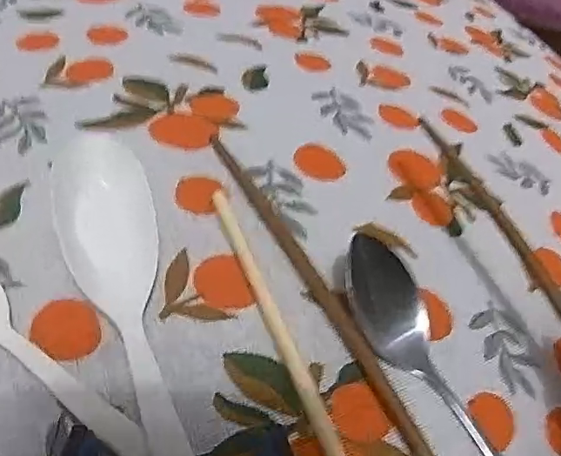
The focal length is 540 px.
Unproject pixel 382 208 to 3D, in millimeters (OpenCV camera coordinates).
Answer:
(40, -8, 205)

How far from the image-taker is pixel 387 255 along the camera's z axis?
16.7cm

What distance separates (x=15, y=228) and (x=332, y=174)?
120 millimetres

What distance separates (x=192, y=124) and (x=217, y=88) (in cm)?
3.0

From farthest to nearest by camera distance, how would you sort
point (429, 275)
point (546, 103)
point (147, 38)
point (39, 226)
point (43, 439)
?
point (546, 103) → point (147, 38) → point (429, 275) → point (39, 226) → point (43, 439)

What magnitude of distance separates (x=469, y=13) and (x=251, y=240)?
32.8cm

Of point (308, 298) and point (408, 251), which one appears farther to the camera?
point (408, 251)

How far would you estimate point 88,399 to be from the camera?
0.129 m

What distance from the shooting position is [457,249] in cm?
20.1

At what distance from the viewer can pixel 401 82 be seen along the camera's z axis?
0.912 ft

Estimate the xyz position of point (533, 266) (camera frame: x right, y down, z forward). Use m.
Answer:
(0.107, 0.012, 0.207)

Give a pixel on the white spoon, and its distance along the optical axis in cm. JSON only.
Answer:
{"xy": [123, 272], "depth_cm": 15.6}

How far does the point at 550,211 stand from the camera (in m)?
0.238

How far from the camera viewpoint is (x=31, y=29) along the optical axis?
0.246 metres

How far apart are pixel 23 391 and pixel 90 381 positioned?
0.019 meters

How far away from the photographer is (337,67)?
0.271 meters

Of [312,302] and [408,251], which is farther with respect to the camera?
[408,251]

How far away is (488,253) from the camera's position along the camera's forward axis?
8.05 inches
